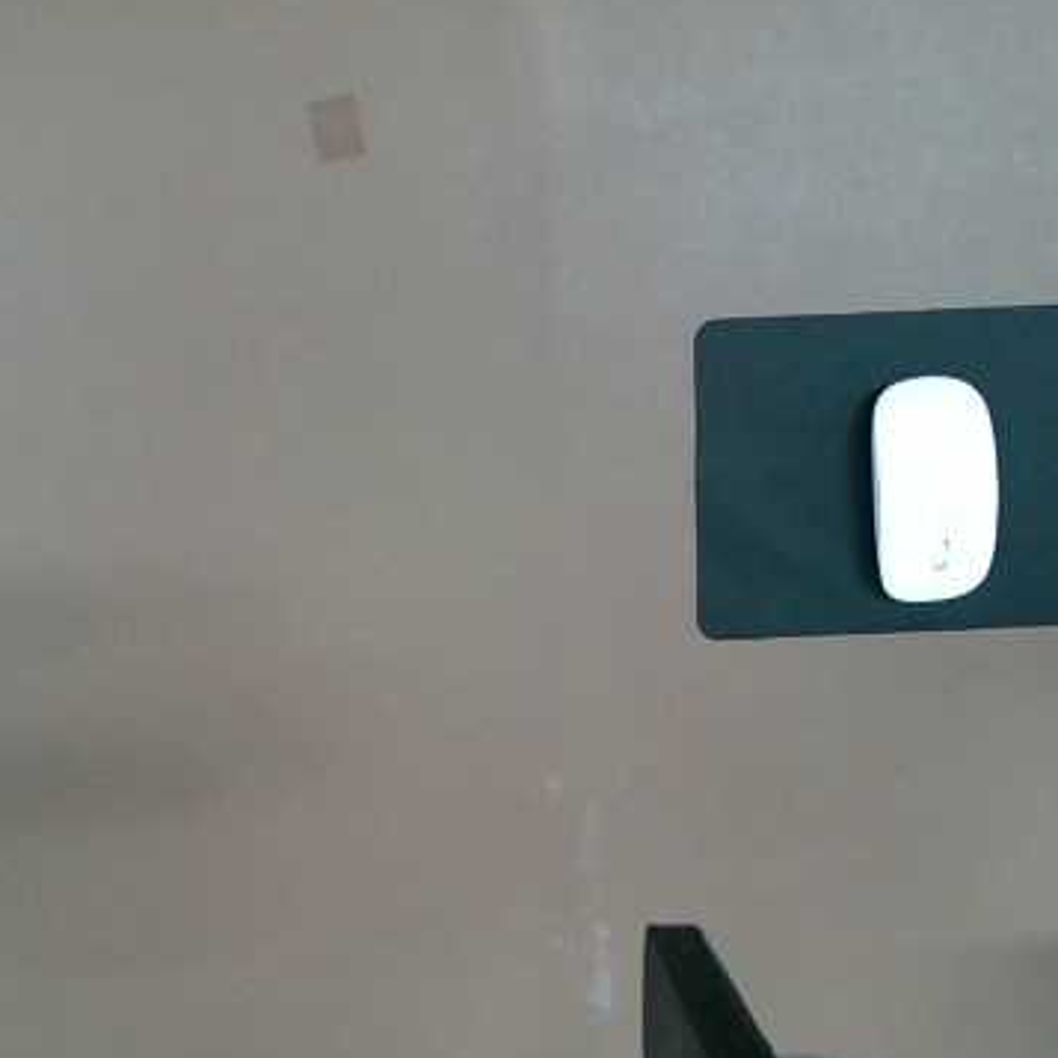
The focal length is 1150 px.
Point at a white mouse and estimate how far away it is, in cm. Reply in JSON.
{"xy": [937, 457], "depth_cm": 56.1}
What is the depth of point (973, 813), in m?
0.61
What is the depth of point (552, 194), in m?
0.55
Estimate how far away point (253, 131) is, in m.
0.55
